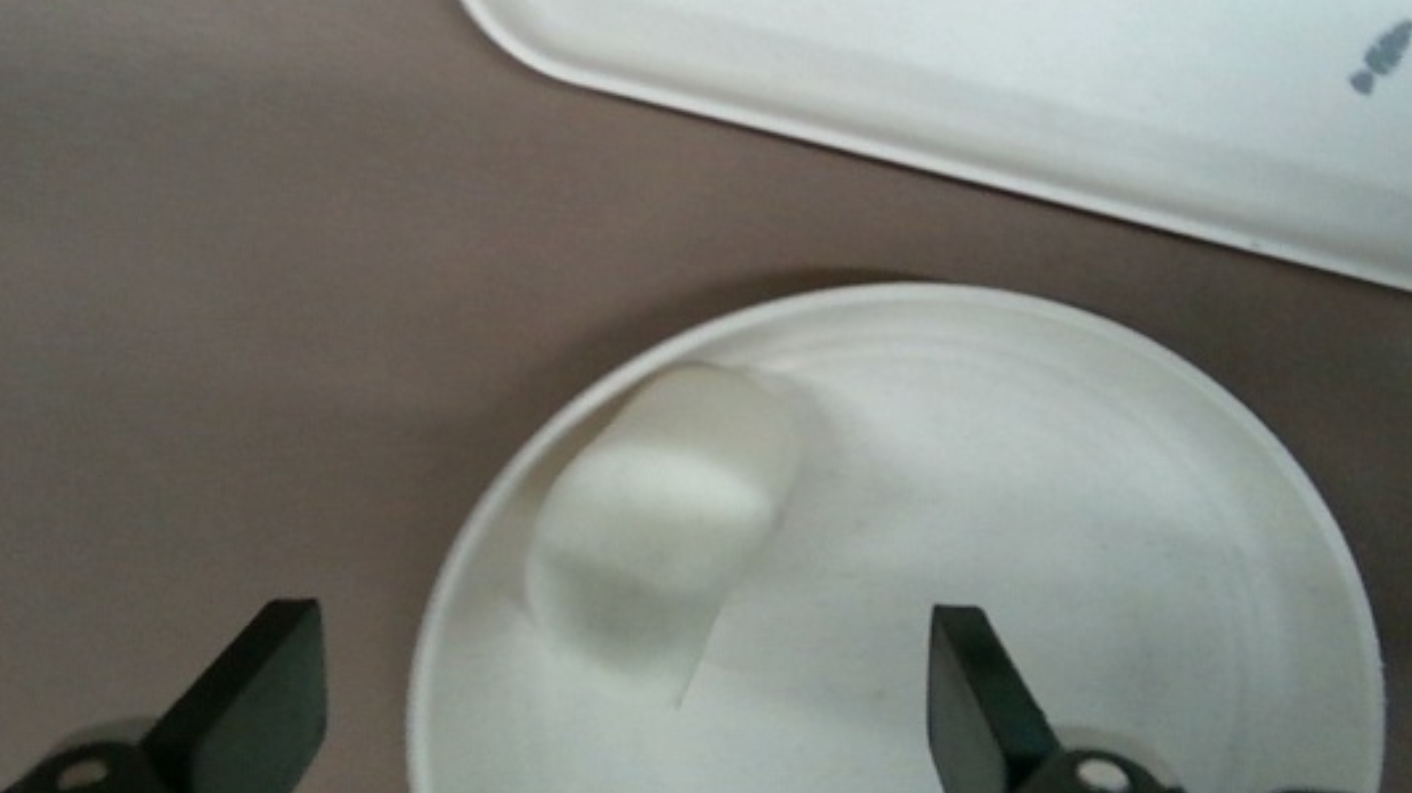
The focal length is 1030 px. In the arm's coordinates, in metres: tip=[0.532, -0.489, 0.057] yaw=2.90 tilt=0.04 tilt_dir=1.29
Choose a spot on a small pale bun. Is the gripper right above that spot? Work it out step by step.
Small pale bun: pixel (659, 518)
Going straight down, the gripper lands at: (638, 569)
Offset right in the image ~ 0.005 m
Offset up in the image ~ 0.009 m
Image right, in the arm's axes = (cos(yaw), sin(yaw)) = (cos(2.90), sin(2.90)) = (-0.971, 0.239)
Image up, in the arm's axes = (-sin(yaw), cos(yaw)) = (-0.239, -0.971)
Move = offset right * image right + offset up * image up = 0.005 * (-0.971, 0.239) + 0.009 * (-0.239, -0.971) = (-0.007, -0.008) m
New position = tip + move = (0.532, -0.489) + (-0.007, -0.008) = (0.525, -0.497) m
Distance to move = sqrt((-0.007)**2 + (-0.008)**2) = 0.011 m
Lined up (within 0.02 m)? 0.011 < 0.02, so yes
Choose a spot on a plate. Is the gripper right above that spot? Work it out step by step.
Plate: pixel (1001, 555)
Going straight down, the gripper lands at: (638, 569)
Offset right in the image ~ 0.079 m
Offset up in the image ~ -0.008 m
Image right, in the arm's axes = (cos(yaw), sin(yaw)) = (cos(2.90), sin(2.90)) = (-0.971, 0.239)
Image up, in the arm's axes = (-sin(yaw), cos(yaw)) = (-0.239, -0.971)
Move = offset right * image right + offset up * image up = 0.079 * (-0.971, 0.239) + (-0.008) * (-0.239, -0.971) = (-0.075, 0.027) m
New position = tip + move = (0.532, -0.489) + (-0.075, 0.027) = (0.457, -0.462) m
Distance to move = sqrt((-0.075)**2 + 0.027**2) = 0.080 m
Lined up (within 0.02 m)? 0.080 >= 0.02, so no
